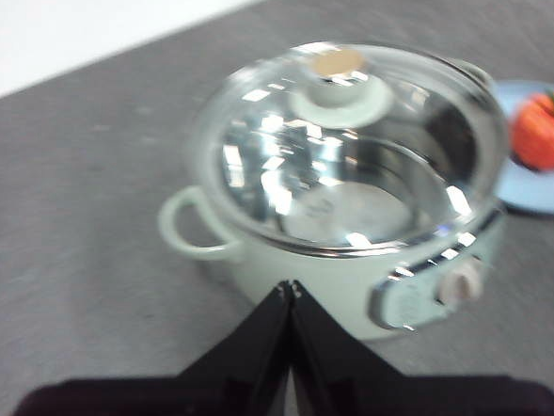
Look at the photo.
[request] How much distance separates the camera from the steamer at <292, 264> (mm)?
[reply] ~277 mm.
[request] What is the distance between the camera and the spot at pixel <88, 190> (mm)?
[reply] ~536 mm.
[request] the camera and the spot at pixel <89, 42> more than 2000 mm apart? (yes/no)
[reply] No.
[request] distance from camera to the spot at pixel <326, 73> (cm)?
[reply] ~28.2 cm.
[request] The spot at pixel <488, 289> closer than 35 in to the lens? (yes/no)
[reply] Yes.
